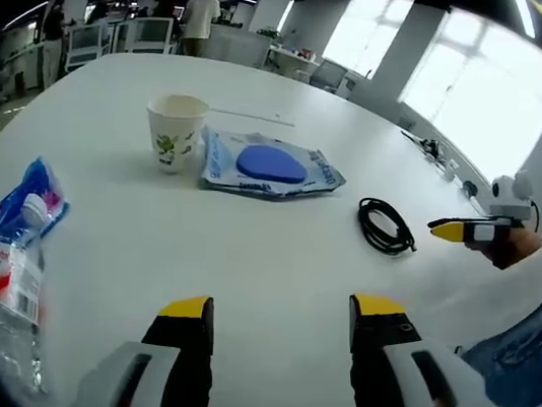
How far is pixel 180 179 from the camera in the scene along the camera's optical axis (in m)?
0.247

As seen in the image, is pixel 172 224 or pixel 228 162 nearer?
pixel 172 224

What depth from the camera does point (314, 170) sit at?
347mm

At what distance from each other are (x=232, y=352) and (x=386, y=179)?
489 millimetres

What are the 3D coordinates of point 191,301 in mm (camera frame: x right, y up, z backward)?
(-41, -50, -96)

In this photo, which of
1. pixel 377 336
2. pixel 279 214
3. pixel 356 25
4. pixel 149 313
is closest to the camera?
pixel 377 336

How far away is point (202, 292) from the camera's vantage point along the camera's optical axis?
16.7 cm

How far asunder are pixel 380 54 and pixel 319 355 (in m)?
3.721

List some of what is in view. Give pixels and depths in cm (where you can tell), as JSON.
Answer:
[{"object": "blue disc", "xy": [269, 162], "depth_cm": 31.1}, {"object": "paper cup", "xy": [176, 132], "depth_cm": 20.6}, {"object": "plastic water bottle", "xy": [15, 287]}, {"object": "coiled black cable", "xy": [384, 226]}, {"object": "white tabletop", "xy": [255, 247], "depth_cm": 22.0}]

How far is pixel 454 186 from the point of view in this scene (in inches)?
34.19

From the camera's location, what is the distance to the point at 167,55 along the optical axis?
68.9cm

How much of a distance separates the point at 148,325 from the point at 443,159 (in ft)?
5.672

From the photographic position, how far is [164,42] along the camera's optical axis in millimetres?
1596

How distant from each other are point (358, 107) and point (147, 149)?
1183 millimetres

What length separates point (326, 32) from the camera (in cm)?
353.2

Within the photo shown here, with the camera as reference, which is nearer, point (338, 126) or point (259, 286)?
point (259, 286)

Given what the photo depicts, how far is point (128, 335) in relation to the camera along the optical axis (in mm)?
115

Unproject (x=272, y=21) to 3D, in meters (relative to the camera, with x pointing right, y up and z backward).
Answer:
(-0.042, 4.731, -4.098)
